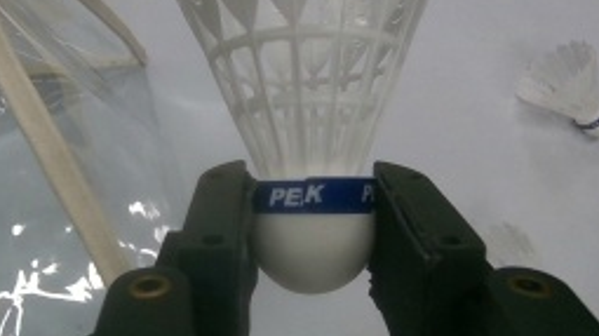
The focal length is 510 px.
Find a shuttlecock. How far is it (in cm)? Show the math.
Location: (560, 81)
Opposite edges: (560, 114), (593, 49)
Size in the image = sqrt((593 - 560)^2 + (114 - 49)^2) = 73 px
Real size ≈ 5.6 cm
Depth = focal length * real size / size in the image = 510 * 5.6 / 73 = 39.1 cm
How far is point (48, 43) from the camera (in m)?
0.345
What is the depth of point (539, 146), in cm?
42.7
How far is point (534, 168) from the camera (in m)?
0.418
